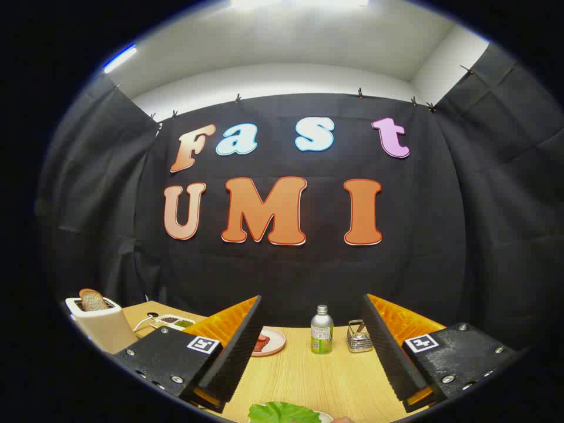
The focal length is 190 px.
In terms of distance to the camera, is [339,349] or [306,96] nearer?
[339,349]

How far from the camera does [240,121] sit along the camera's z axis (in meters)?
1.01

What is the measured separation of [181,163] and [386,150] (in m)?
1.15

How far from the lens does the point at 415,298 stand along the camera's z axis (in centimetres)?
59.3

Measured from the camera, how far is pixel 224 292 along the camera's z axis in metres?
0.79

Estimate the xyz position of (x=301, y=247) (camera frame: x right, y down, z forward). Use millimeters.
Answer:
(76, 163, 755)

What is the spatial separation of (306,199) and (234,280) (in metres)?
0.52

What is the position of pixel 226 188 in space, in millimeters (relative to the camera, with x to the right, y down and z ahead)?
(-271, -125, 902)

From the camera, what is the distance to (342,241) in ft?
2.39

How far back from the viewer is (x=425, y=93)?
859 millimetres

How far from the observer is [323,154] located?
2.755ft

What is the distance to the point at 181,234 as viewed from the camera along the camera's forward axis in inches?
36.21

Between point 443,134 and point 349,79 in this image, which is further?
point 349,79

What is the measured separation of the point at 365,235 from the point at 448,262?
0.43 meters

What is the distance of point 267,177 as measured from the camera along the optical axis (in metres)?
0.86

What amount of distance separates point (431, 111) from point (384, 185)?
2.557ft

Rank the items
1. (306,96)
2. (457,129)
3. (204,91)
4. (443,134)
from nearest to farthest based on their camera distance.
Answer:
(457,129) → (443,134) → (306,96) → (204,91)
